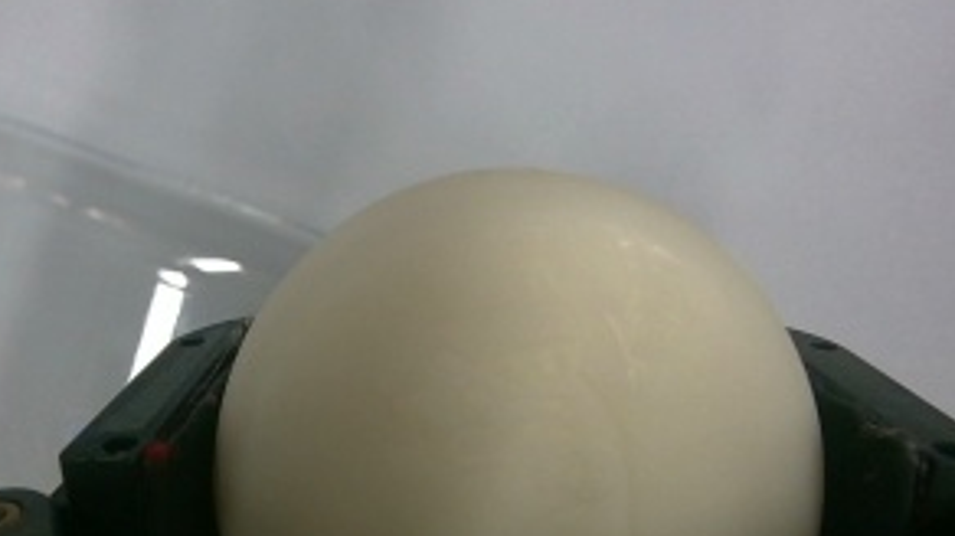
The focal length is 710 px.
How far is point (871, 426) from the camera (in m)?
0.072
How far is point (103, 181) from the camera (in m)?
0.154
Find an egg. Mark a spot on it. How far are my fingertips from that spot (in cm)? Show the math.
Where the fingertips would meet: pixel (492, 393), depth ≈ 11.4 cm
Egg: pixel (521, 442), depth ≈ 6.9 cm
Ahead = object depth - fingertip depth = 6.9 - 11.4 = -4.5 cm
Right of the fingertips ≈ -0.1 cm
Down from the fingertips ≈ 0.2 cm
Distance = √(ahead² + right² + down²) = √((-4.5)² + (-0.1)² + 0.2²) = 4.5 cm
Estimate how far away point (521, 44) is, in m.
0.145
